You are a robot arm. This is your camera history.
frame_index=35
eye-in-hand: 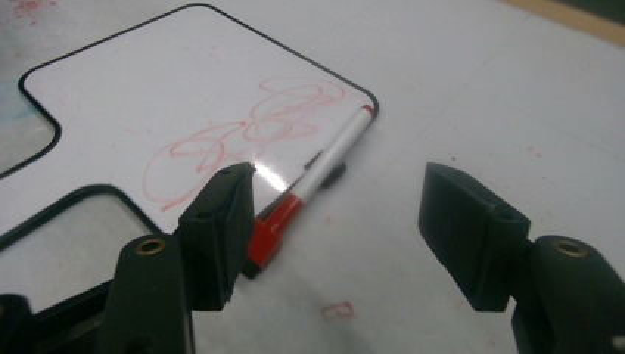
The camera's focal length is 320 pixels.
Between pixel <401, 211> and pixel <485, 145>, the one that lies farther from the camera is pixel <485, 145>.
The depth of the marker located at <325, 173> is 0.182 m.
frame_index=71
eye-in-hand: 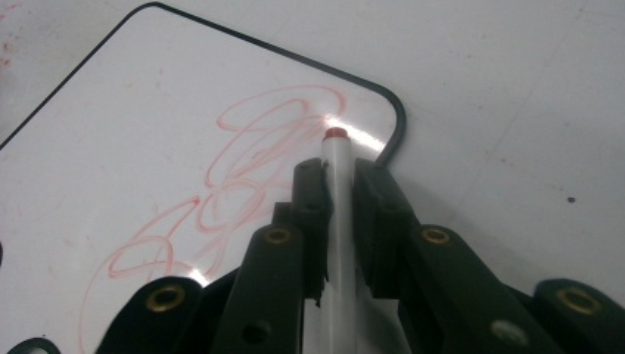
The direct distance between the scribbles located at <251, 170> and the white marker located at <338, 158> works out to 0.048 m.
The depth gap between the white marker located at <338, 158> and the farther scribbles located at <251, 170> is 0.035 m.
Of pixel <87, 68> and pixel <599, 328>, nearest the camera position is pixel <599, 328>.
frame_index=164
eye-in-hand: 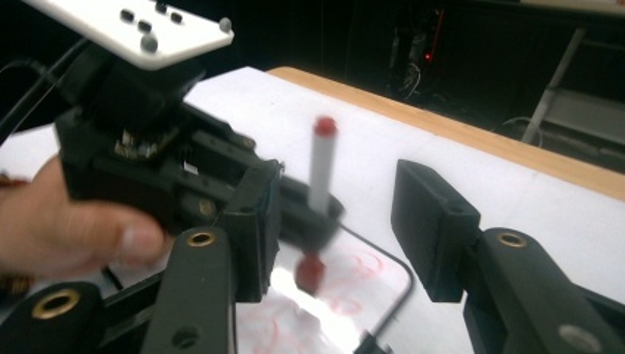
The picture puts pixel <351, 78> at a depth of 1.492 m.
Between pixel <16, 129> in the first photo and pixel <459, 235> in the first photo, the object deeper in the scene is pixel <16, 129> in the first photo.
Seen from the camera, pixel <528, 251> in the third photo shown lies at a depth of 0.064 m.
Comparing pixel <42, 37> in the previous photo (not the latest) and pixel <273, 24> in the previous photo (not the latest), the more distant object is pixel <42, 37> in the previous photo (not the latest).
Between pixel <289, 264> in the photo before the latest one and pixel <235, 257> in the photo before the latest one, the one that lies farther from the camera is pixel <235, 257> in the photo before the latest one.
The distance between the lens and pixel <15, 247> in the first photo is 0.151 m.
